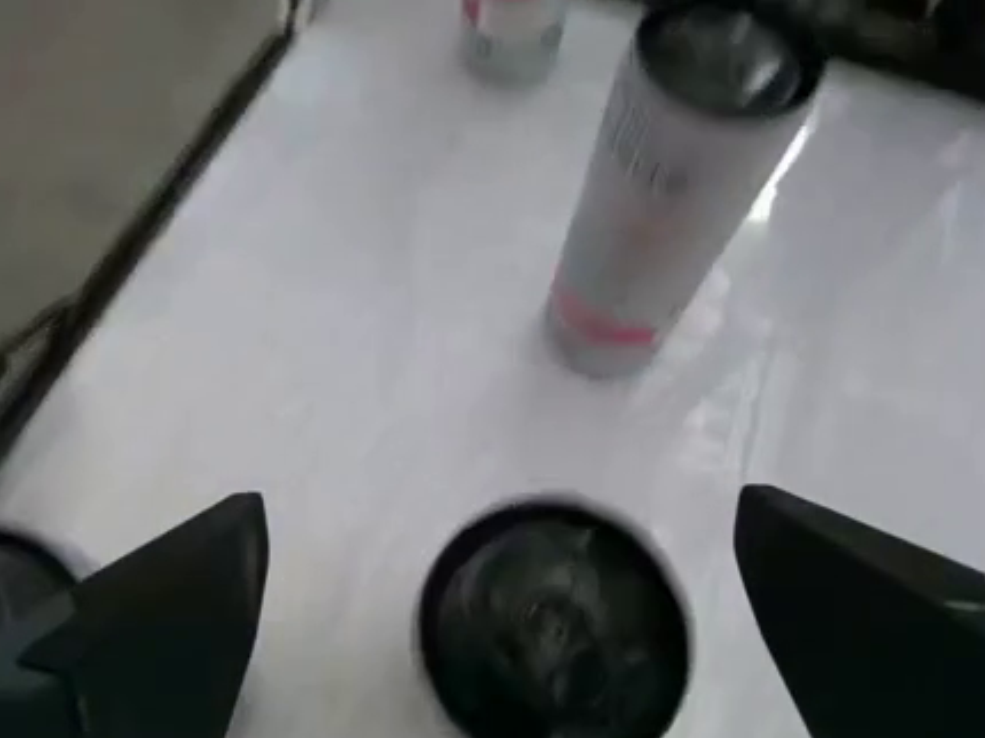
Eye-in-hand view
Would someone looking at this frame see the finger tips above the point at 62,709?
yes

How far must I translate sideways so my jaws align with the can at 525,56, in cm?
right 4.1 centimeters

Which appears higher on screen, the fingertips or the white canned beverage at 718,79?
the white canned beverage at 718,79

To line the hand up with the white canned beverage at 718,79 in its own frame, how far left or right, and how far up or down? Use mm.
right 73 millimeters / up 68 millimeters

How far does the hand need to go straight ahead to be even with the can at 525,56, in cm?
about 34.2 centimeters

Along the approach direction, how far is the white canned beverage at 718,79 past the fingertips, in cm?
about 13.8 centimeters

